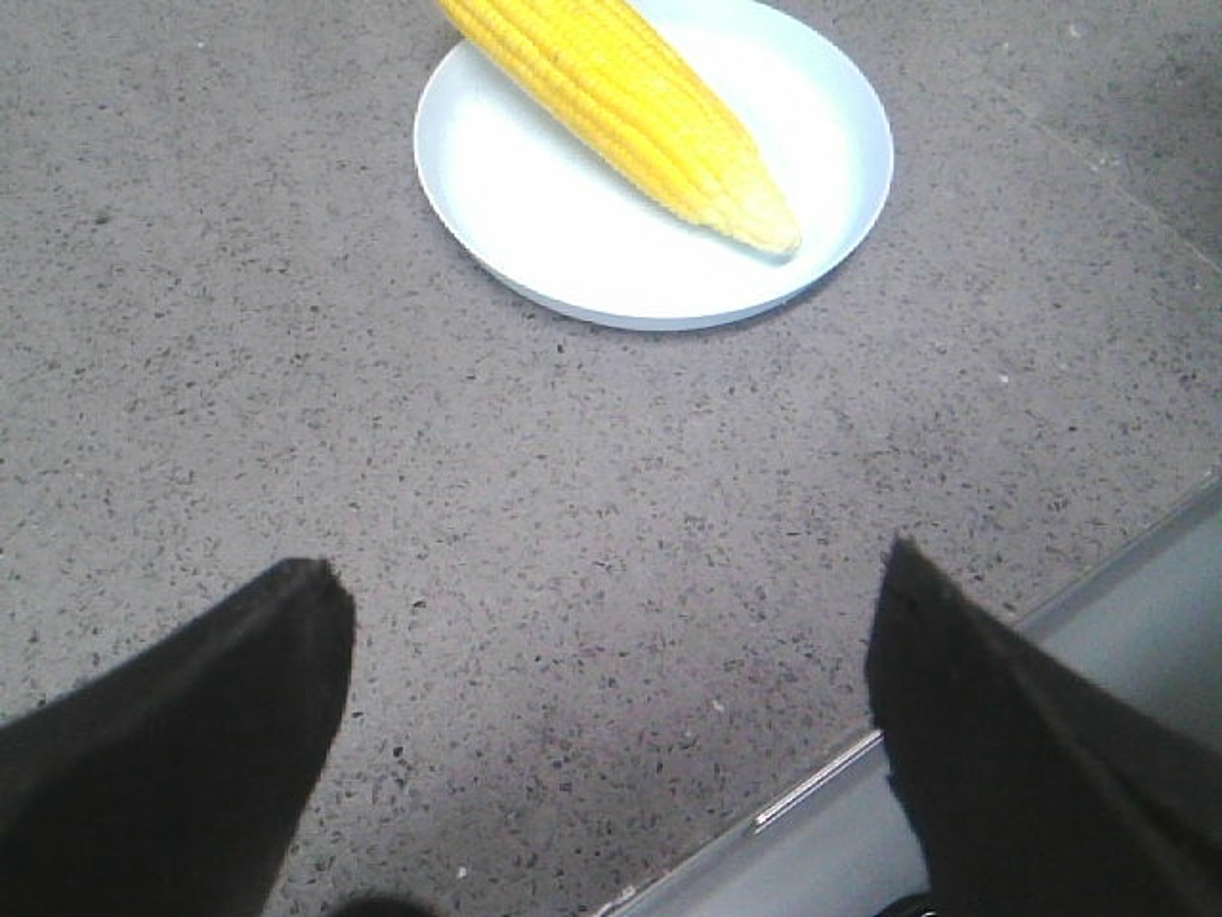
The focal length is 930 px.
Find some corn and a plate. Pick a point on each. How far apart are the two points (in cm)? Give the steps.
Corn: pixel (592, 62), depth ~ 33.8 cm
Plate: pixel (545, 214), depth ~ 35.9 cm
Difference across the image ~ 5.4 cm
Depth difference = 35.9 - 33.8 = 2.1 cm
Straight-line distance = sqrt(difference across the image**2 + depth difference**2) = sqrt(5.4**2 + 2.1**2) = 5.8 cm
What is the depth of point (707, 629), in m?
0.277
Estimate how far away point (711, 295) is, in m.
0.338
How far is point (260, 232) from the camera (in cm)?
35.4
